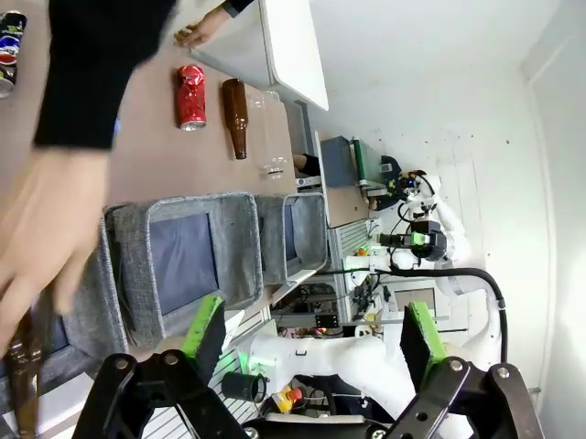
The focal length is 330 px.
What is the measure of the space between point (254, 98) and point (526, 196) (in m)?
3.215

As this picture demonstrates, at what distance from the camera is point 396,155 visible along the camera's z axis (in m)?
3.382

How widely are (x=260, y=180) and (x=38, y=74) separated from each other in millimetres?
619

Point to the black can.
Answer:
(8, 50)

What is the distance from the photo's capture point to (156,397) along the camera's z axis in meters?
0.094

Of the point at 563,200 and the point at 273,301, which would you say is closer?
the point at 273,301

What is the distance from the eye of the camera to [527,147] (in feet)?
9.111

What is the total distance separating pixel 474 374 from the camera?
0.291 ft

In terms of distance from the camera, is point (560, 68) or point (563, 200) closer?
point (560, 68)

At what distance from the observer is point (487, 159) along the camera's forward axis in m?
2.985

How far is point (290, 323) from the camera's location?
2213mm

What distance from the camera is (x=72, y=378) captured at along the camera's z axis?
33.8cm

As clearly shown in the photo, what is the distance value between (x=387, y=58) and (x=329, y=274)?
7.021 feet

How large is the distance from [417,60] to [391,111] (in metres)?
0.657

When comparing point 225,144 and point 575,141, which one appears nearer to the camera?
point 225,144

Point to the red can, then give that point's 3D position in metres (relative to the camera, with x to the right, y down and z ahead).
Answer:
(191,97), at (-0.194, -0.245, 0.588)

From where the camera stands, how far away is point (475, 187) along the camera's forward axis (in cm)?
308.1

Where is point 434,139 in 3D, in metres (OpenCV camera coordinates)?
(1.481, -0.889, 3.184)

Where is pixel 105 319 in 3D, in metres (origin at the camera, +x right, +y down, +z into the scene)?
(-0.230, 0.117, 0.353)
